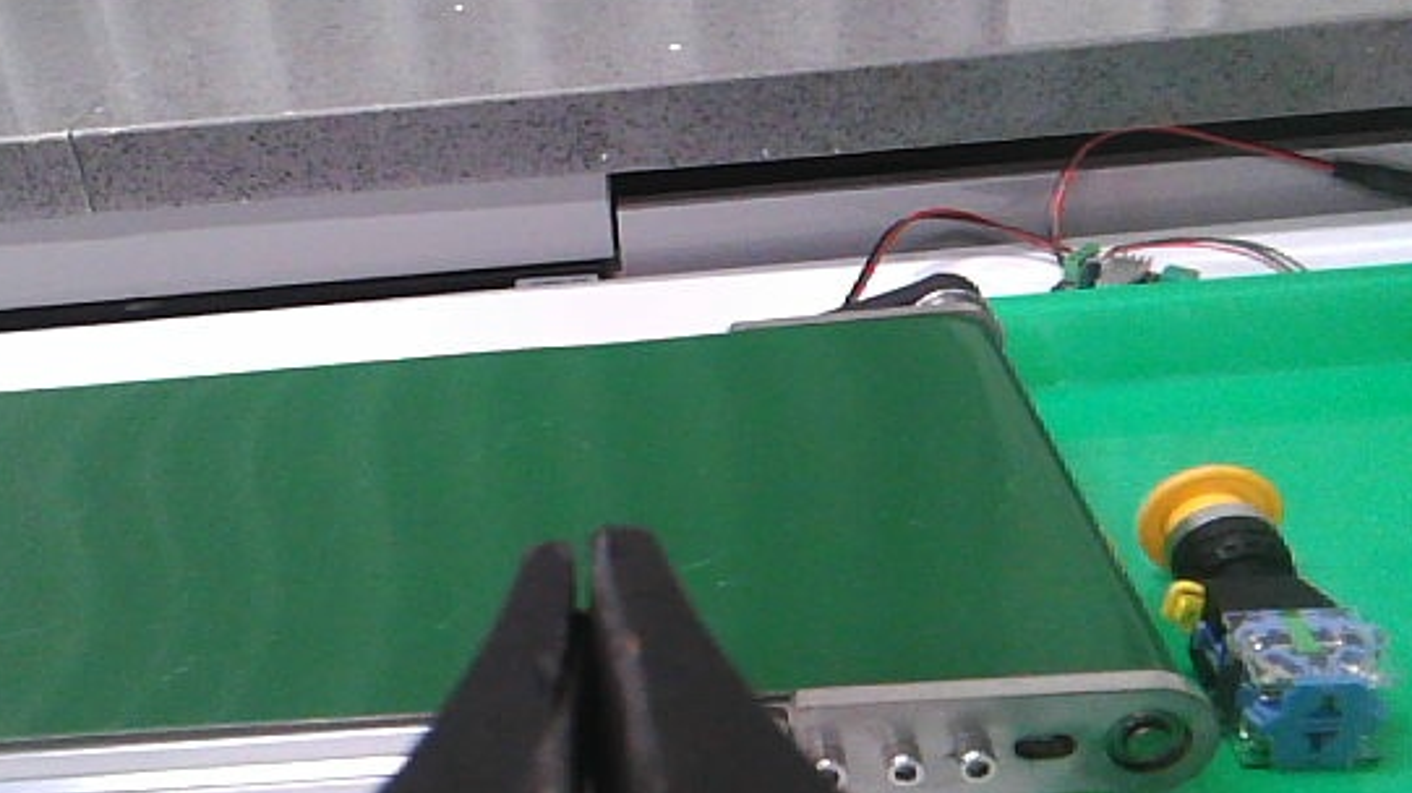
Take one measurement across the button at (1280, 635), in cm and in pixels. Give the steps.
Real size: about 8.4 cm
Opposite edges: (1196, 467), (1346, 768)
Size in the image = sqrt((1346 - 1196)^2 + (768 - 467)^2) = 336 px
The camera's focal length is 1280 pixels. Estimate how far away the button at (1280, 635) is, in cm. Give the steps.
Depth = focal length * real size / size in the image = 1280 * 8.4 / 336 = 32.0 cm
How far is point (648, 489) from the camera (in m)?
0.325
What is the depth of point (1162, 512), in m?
0.365
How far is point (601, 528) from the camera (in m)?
0.313
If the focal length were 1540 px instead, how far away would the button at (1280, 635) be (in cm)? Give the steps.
Depth = focal length * real size / size in the image = 1540 * 8.4 / 336 = 38.5 cm
